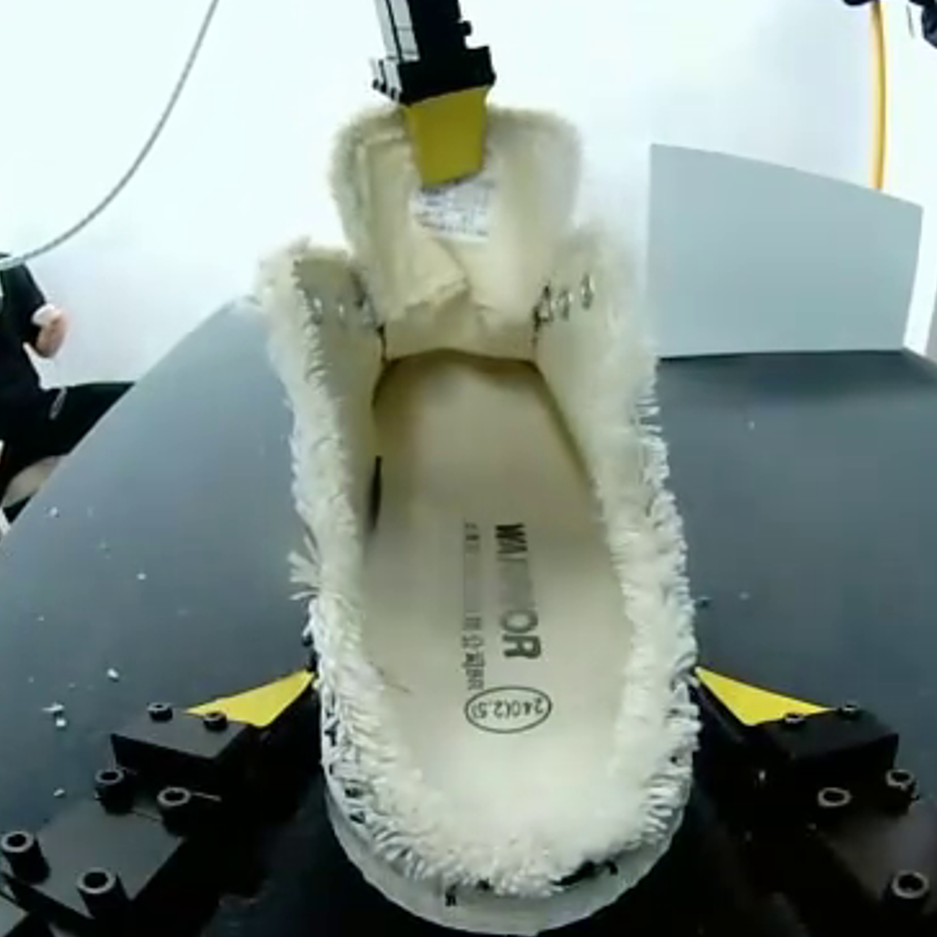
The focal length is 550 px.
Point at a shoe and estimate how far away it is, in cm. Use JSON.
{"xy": [492, 562], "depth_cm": 13.0}
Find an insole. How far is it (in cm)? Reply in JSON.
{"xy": [492, 613], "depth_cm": 12.2}
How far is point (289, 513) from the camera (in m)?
0.199
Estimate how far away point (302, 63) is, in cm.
103.1
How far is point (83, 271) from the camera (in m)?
1.164
